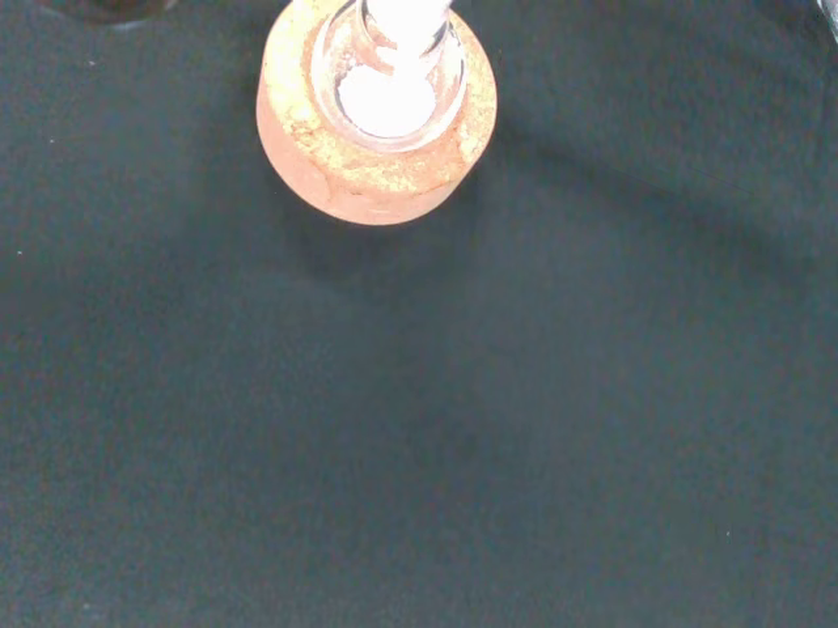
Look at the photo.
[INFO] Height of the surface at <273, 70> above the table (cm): 2.8
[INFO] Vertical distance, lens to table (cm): 25.7
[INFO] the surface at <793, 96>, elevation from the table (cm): 0.0
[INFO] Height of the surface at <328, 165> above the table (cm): 2.8
